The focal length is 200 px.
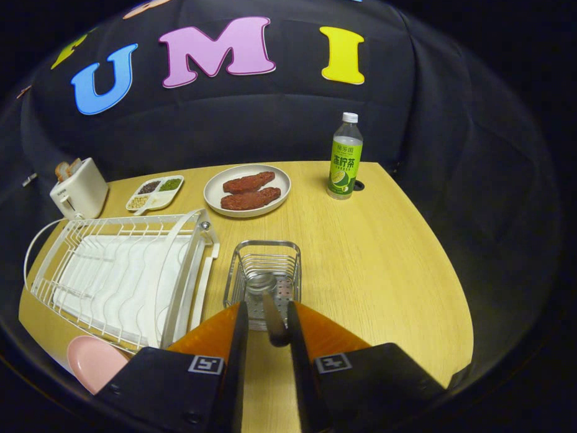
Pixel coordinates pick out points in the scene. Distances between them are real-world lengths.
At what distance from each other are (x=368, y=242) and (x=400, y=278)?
0.308 feet

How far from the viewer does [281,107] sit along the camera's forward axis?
545 mm

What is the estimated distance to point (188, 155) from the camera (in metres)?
0.60

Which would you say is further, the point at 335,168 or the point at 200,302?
the point at 335,168

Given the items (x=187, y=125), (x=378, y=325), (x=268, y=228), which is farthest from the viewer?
(x=187, y=125)

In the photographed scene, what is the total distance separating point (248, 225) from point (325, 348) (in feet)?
1.03

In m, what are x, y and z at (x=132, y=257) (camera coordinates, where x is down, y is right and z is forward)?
(0.084, -0.280, 0.283)

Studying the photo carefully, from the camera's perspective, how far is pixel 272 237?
34.8cm

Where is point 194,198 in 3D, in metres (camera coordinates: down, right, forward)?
(-0.051, -0.222, 0.447)

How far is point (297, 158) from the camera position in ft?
2.21

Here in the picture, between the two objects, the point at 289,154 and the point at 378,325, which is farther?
the point at 289,154

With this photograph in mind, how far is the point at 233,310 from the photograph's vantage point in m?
0.12

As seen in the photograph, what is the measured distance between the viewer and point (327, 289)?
0.870ft

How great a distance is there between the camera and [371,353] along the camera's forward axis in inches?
2.44

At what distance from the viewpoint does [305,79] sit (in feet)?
1.59

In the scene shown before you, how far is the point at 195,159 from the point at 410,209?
2.179 ft

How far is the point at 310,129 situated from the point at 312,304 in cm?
58.5

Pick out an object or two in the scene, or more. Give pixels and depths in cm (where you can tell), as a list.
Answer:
- wire basket (263,266)
- dish rack (120,278): 24.5 cm
- spoon (268,302)
- wooden table (381,265): 29.6 cm
